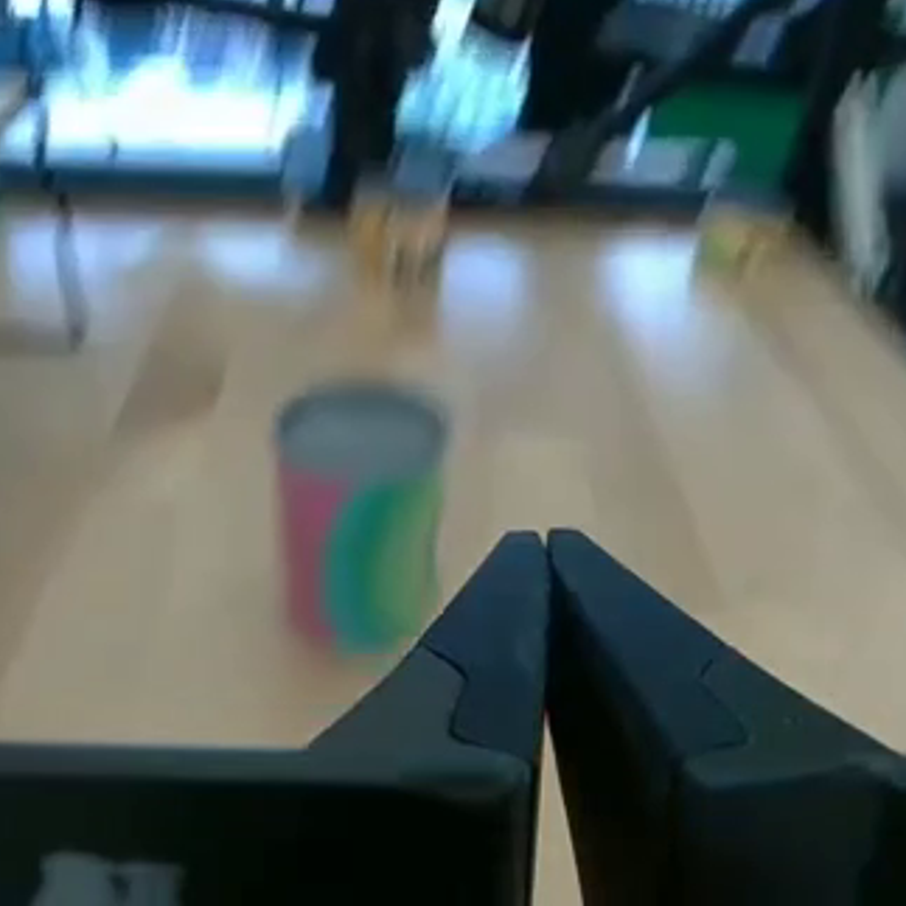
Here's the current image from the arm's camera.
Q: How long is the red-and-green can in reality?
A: Estimated 10.4 centimetres.
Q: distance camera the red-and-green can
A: Maybe 31.2 centimetres.
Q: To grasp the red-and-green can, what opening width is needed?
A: Around 5.5 centimetres, I'd say.
